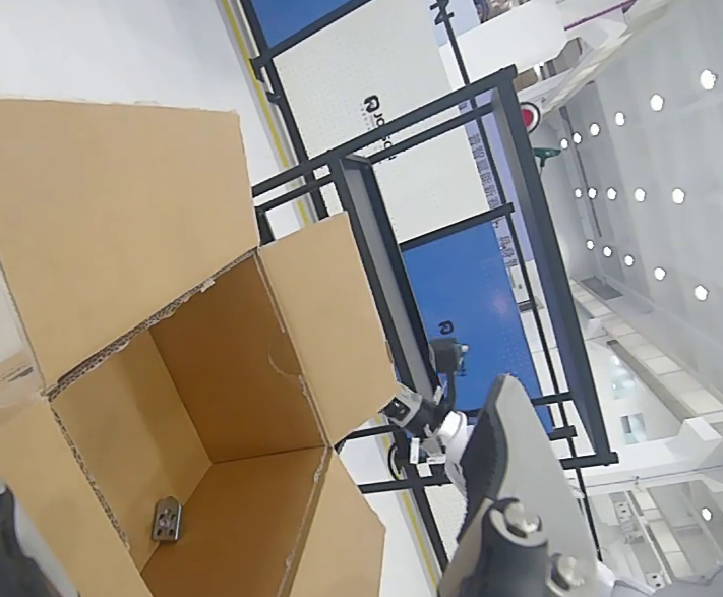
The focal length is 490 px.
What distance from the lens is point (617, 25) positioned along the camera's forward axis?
188.55 inches

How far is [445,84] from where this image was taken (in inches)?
117.09

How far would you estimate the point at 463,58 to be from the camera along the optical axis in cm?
299.9

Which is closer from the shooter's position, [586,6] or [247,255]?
[247,255]

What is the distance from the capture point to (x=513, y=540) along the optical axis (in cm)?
8.2

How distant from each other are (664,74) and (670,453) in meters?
3.540

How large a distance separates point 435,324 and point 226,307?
2.836 metres

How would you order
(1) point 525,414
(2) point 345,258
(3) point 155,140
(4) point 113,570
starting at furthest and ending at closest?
(2) point 345,258, (3) point 155,140, (4) point 113,570, (1) point 525,414

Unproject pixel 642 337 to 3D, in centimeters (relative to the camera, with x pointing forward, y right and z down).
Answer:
(617.5, 314.9, 45.9)

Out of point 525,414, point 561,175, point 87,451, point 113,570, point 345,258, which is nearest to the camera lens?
point 525,414

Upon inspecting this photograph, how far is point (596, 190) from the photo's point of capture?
249.44 inches

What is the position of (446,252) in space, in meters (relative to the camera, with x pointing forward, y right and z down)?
(3.142, 0.498, -0.266)

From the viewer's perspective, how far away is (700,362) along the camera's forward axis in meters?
5.632

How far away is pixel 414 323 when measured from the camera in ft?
4.413

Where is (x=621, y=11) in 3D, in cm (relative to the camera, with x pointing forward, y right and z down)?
(478.9, 218.1, -241.9)

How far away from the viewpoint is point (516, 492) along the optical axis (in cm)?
9.7

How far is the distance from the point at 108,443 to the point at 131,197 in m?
0.249

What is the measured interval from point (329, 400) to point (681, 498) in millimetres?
5809

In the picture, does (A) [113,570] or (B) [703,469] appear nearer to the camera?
(A) [113,570]

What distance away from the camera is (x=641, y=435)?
5.742 meters

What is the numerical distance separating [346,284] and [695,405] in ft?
19.376

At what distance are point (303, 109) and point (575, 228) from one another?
4.357 meters

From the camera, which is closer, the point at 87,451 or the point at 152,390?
the point at 87,451
